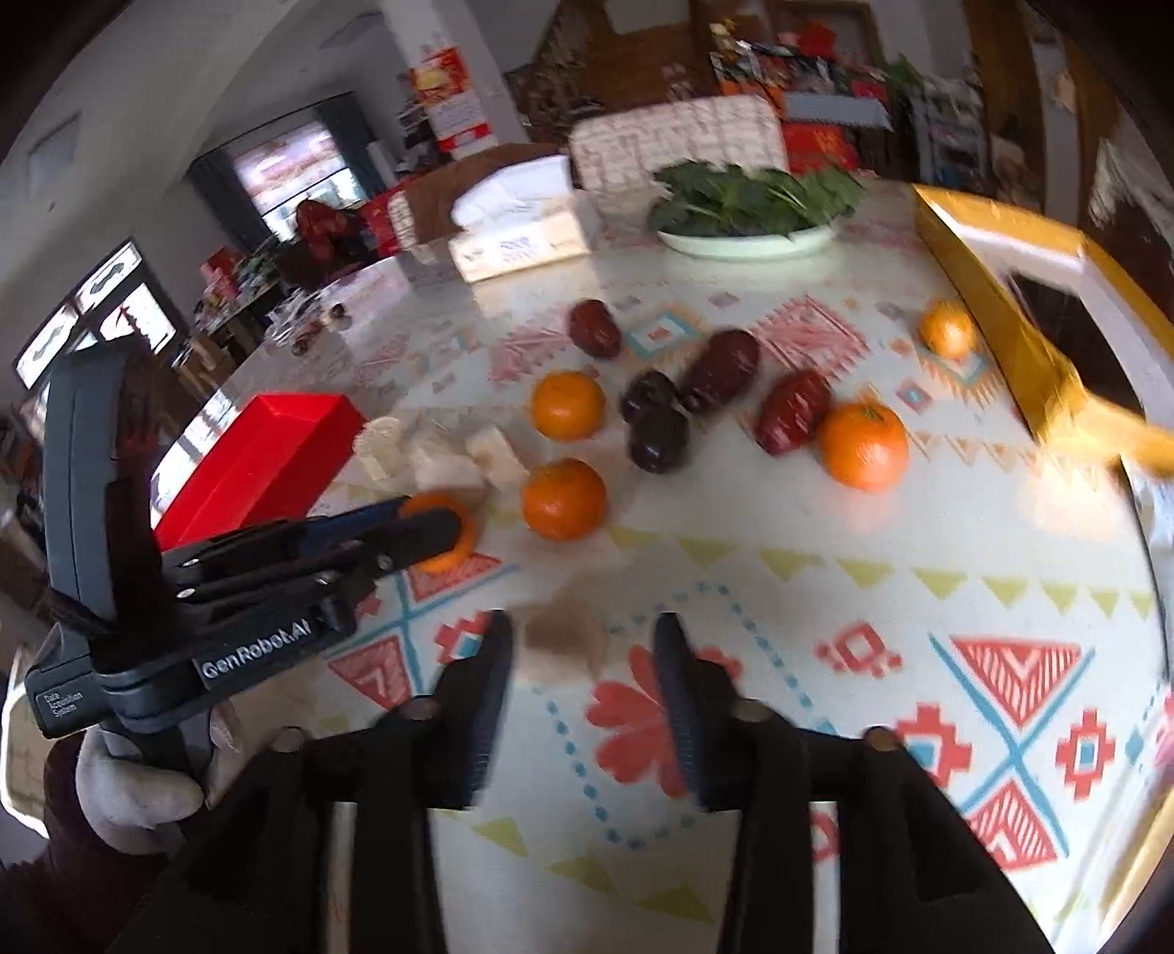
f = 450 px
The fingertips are 1.1 inches off the tabletop.
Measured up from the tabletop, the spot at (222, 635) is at 3.7 inches.
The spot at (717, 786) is 2.5 inches above the tabletop.
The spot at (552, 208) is 2.1 inches above the tabletop.
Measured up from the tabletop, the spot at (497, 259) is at 0.8 inches.
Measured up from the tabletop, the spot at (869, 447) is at 1.1 inches.
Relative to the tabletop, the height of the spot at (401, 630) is 0.0 inches.
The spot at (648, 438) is 0.8 inches above the tabletop.
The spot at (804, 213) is 1.5 inches above the tabletop.
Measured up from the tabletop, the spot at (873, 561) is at 0.0 inches.
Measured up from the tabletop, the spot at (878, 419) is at 1.3 inches.
